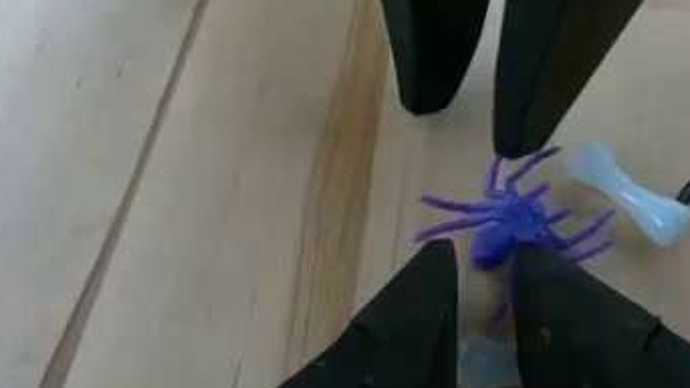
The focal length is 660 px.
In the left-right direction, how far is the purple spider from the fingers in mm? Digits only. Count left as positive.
-6
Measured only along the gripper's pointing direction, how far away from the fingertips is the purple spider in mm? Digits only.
12
